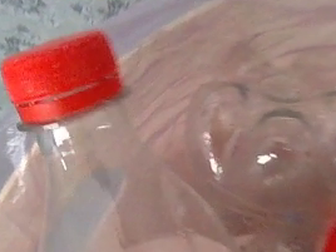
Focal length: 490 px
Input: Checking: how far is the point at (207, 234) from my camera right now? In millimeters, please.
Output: 142 mm
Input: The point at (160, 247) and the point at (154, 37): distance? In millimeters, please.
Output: 65 mm
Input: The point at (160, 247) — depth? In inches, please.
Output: 5.4 in
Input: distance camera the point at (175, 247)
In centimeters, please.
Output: 13.8 cm
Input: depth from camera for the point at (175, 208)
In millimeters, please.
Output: 142 mm
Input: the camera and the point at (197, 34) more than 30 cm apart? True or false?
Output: false
